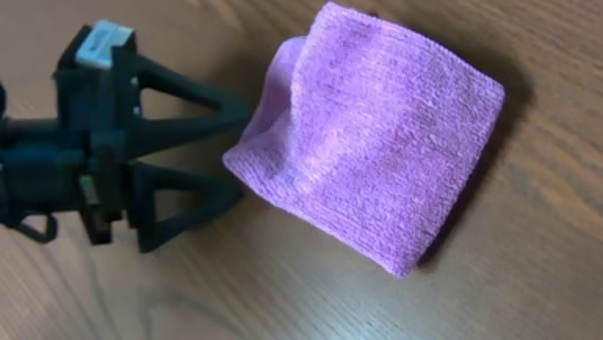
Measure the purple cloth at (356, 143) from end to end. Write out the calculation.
Physical span ≈ 12.8 cm
Edge pixels: (312, 222), (419, 34)
Apparent span = √((419 - 312)² + (222 - 34)²) = 216 px
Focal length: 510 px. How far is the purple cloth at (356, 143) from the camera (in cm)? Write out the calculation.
Depth = focal length × physical span / apparent span = 510 × 12.8 / 216 = 30.2 cm
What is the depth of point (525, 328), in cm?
28.8
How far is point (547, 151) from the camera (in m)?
0.30
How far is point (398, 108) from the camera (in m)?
0.29
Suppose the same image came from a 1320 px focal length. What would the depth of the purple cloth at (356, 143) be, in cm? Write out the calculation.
Depth = focal length × physical span / apparent span = 1320 × 12.8 / 216 = 78.2 cm
